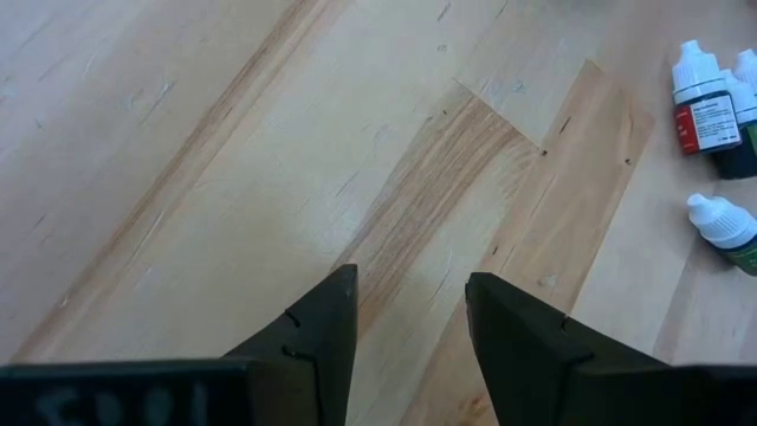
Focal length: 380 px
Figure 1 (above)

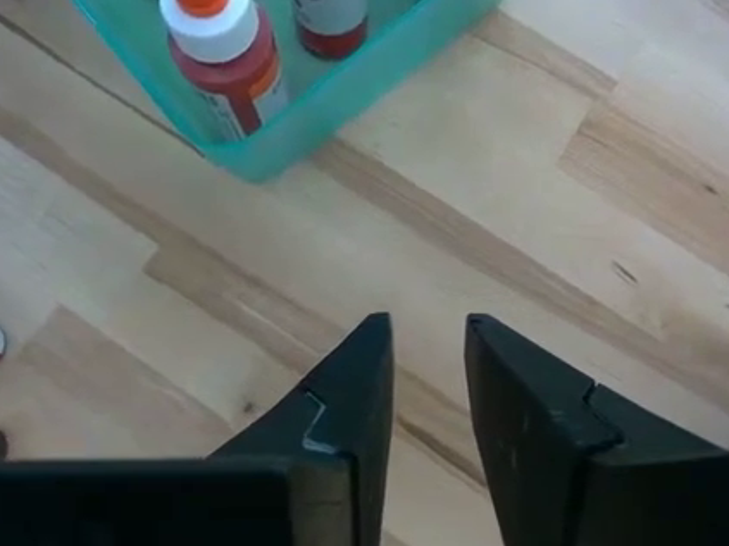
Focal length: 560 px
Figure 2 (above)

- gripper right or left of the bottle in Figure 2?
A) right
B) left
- A
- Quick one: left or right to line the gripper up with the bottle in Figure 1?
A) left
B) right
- B
